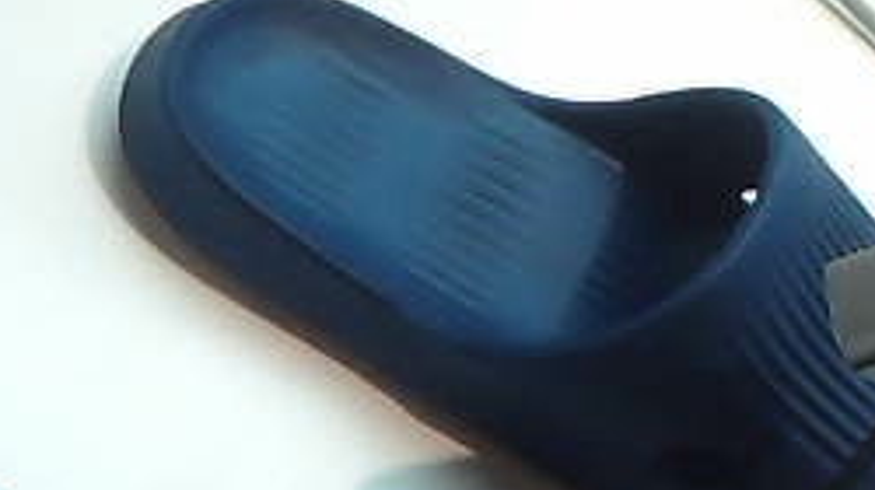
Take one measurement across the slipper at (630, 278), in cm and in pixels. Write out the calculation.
Physical span ≈ 20.6 cm
Opposite edges: (188, 12), (872, 424)
Span in pixels = √((872 − 188)² + (424 − 12)²) = 798 px
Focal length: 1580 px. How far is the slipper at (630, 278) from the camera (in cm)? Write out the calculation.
Distance from the camera = focal length × physical span ÷ span in pixels = 1580 × 20.6 ÷ 798 = 40.8 cm
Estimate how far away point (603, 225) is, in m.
0.449
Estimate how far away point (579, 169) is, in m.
0.452
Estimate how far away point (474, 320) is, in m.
0.403
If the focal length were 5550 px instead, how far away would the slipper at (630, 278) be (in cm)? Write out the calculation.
Distance from the camera = focal length × physical span ÷ span in pixels = 5550 × 20.6 ÷ 798 = 143.3 cm
